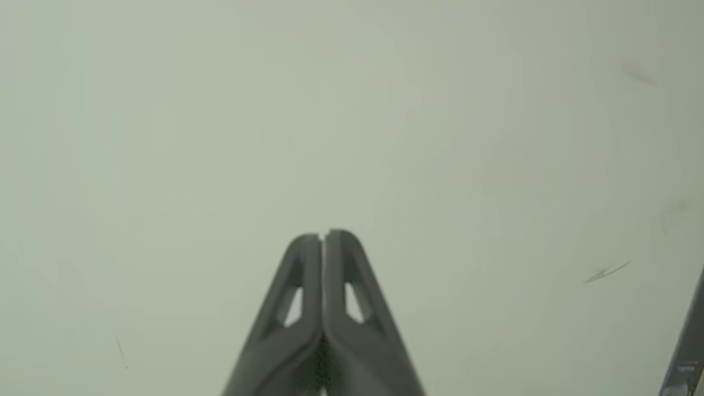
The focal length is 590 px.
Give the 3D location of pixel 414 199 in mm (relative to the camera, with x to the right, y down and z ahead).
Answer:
(79, 3, 766)

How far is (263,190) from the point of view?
0.751 m

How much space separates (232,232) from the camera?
77.4 cm

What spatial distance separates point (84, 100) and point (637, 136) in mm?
657

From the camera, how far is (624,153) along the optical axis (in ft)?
2.458

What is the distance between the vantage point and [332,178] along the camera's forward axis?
2.463 feet

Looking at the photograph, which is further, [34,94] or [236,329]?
[236,329]

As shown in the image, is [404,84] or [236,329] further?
[236,329]

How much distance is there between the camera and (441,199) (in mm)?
767

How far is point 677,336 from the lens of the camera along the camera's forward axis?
870 mm

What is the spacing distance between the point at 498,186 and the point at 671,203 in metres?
0.221

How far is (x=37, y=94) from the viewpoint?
0.680 m

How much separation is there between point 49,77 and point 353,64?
1.157 feet

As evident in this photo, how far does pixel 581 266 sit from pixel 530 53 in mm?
301

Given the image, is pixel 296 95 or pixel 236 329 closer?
pixel 296 95

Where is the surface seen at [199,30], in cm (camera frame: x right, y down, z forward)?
(-17.0, -18.5, 66.5)

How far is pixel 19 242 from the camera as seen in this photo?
75.5 centimetres

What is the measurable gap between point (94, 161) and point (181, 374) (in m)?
0.349

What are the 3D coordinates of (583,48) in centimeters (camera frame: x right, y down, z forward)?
(25.3, -16.2, 69.6)

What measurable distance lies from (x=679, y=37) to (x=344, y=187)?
0.404m

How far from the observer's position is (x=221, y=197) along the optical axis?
751 millimetres
